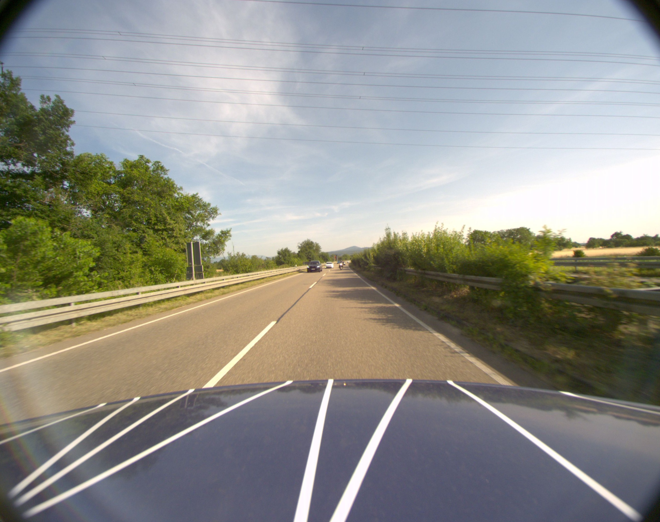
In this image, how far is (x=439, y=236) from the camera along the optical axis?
9419mm

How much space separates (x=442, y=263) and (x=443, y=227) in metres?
1.80

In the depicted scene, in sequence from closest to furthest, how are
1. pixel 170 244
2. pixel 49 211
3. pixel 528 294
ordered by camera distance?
pixel 528 294, pixel 49 211, pixel 170 244

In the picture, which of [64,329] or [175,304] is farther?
[175,304]

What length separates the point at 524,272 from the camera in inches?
180

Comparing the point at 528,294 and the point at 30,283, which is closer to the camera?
the point at 528,294

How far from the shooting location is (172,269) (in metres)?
15.2

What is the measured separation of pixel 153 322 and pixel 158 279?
8.22 meters

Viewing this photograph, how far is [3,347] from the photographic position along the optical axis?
4425 millimetres

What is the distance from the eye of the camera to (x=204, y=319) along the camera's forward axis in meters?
7.39

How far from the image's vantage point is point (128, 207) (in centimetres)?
2673

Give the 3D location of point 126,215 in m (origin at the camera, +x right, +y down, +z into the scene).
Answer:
(-23.18, -5.46, 26.18)

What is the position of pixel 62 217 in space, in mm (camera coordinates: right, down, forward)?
(-18238, -3151, 15734)

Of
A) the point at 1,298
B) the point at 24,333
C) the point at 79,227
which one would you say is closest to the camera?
the point at 24,333

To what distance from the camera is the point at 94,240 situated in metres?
17.7

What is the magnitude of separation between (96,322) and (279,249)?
48.3 m

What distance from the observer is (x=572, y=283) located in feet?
14.8

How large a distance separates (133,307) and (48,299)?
137 inches

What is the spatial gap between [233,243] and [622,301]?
29.9 metres

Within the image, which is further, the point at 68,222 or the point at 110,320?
the point at 68,222

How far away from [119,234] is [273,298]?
83.0ft

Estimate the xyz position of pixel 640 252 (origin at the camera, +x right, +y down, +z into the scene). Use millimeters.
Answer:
(52940, -1861, 39710)

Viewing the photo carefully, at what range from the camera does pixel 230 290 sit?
46.5ft
